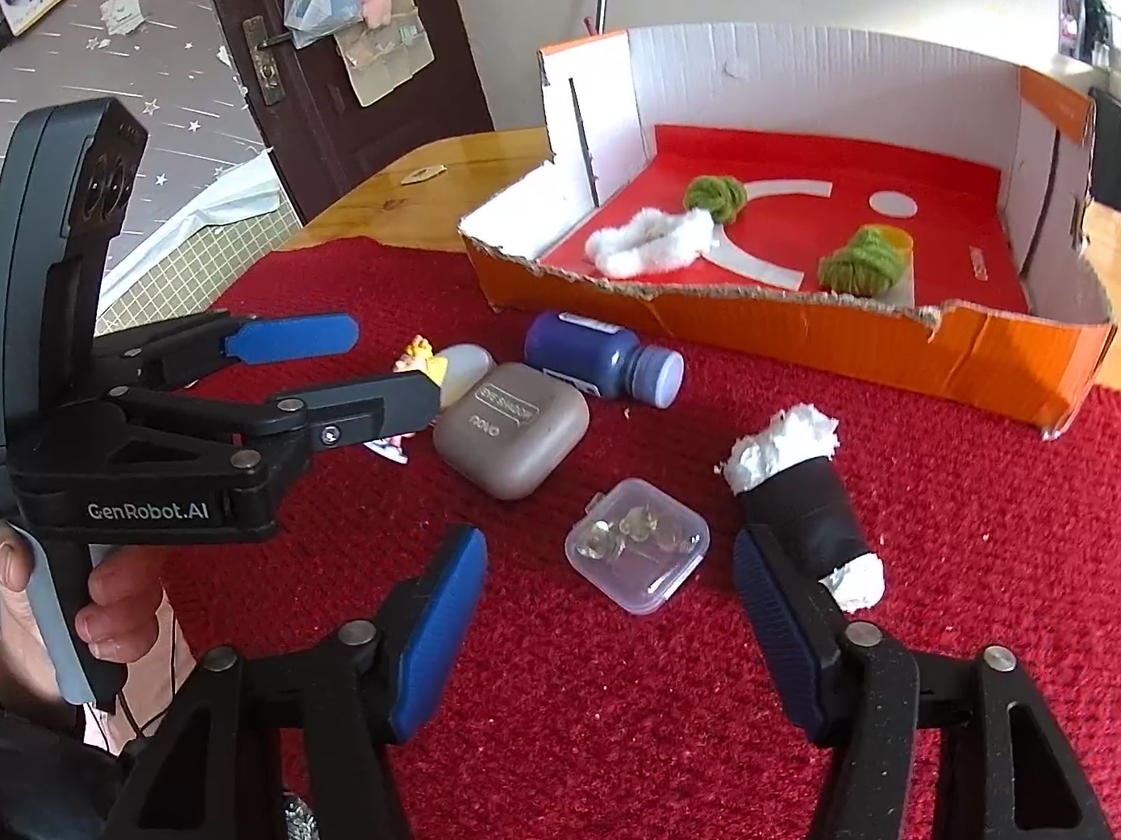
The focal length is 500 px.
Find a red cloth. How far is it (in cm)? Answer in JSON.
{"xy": [608, 774], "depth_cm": 10.4}
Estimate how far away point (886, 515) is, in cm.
13.6
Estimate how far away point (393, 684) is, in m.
0.064
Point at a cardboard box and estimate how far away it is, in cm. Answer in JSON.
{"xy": [792, 82], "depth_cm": 26.5}
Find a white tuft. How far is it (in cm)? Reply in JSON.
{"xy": [801, 432], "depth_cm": 14.1}
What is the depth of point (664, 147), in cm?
34.1
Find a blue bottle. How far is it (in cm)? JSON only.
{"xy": [603, 359], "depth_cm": 17.8}
